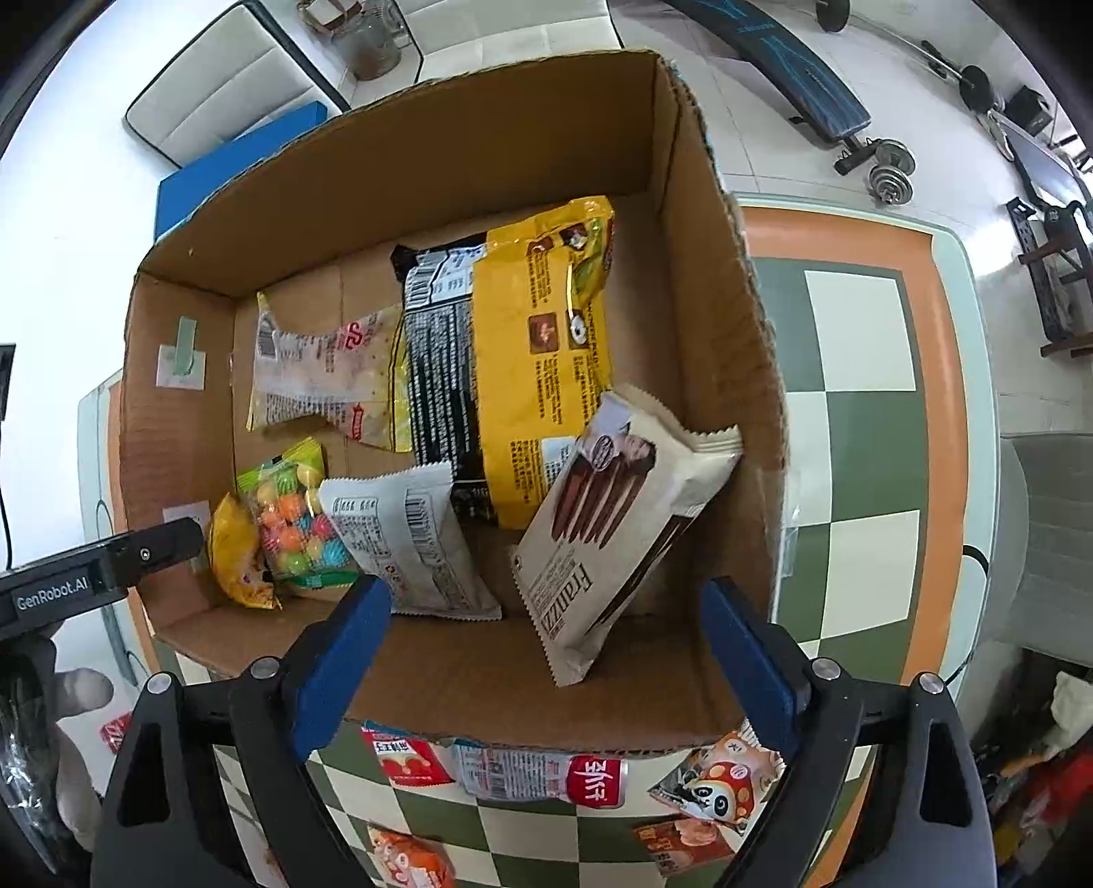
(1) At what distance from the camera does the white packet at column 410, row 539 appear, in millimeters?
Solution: 182
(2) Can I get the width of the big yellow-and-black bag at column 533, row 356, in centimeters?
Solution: 9.4
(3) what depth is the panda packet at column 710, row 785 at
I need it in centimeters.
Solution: 19.3
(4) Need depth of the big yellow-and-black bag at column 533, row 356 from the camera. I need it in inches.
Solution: 6.7
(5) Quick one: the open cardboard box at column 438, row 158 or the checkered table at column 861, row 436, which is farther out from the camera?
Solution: checkered table
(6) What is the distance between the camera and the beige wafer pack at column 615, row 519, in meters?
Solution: 0.142
